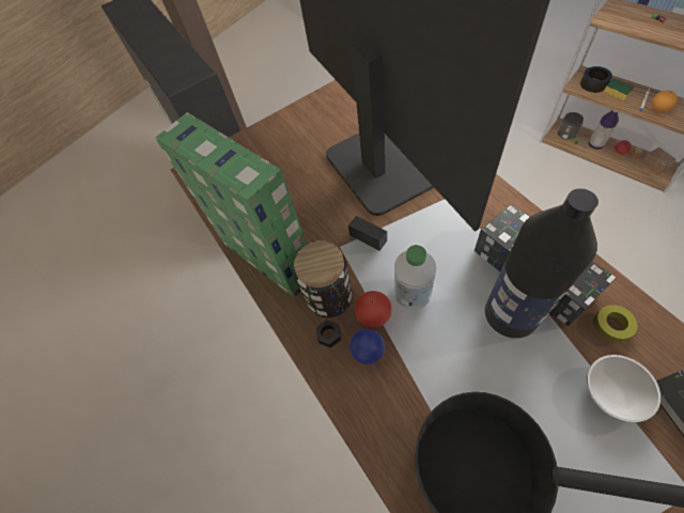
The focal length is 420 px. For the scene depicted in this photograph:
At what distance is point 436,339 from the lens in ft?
2.293

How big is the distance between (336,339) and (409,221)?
0.919 ft

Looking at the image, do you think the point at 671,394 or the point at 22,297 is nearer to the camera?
the point at 671,394

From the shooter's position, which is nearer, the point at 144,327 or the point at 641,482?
the point at 641,482

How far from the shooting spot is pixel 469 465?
1.961 feet

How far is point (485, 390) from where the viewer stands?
0.650m

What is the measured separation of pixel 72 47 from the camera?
217.6 centimetres

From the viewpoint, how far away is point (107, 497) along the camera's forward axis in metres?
1.456

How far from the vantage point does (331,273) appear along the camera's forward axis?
631mm

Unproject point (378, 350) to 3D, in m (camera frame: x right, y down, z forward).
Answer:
(0.058, 0.146, 0.654)

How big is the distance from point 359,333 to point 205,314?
126.6cm

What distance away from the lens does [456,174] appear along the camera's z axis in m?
0.622

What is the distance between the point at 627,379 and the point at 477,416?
23.4cm

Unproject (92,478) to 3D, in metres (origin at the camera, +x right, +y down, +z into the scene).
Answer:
(-0.889, 0.790, 1.493)

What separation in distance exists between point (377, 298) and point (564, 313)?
0.299m

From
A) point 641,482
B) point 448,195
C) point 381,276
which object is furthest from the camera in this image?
point 381,276

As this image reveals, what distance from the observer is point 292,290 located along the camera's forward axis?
74.2 centimetres
